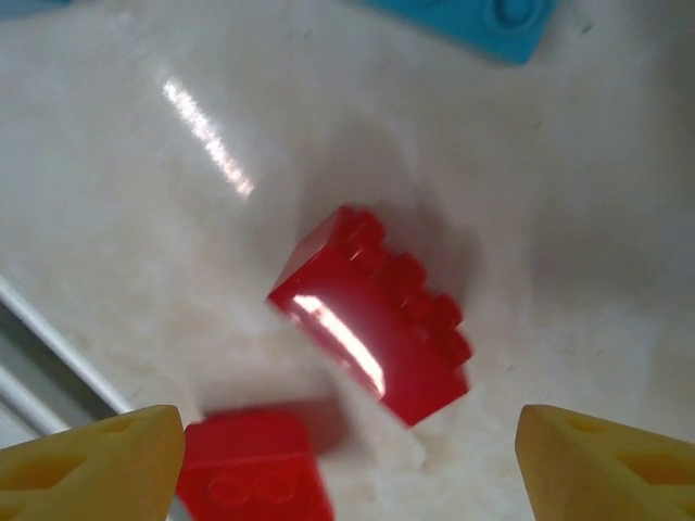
What's the z-distance of the point at 599,469 from the camera (mm)? Answer: 65
What's the camera depth reading for the point at 155,373 (mm)? Answer: 148
Could you estimate how far the point at 462,299 is from the camera (mm)? Answer: 123
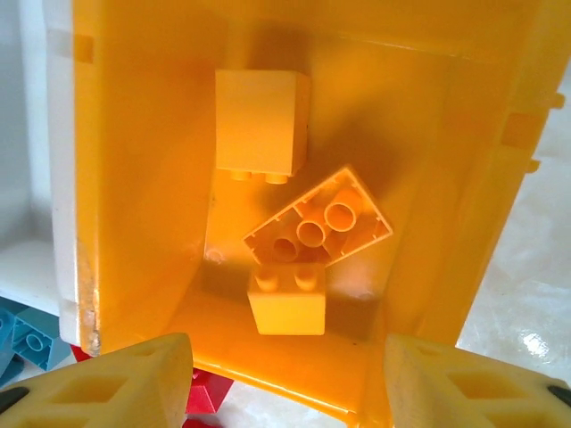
What's the z-distance of the point at 109,261 from the camera (mm)? Answer: 122
What's the camera depth reading for the point at 525,321 (mm)? Answer: 163
Could you estimate how far the point at 129,181 is from the camera (mm)? Answer: 122
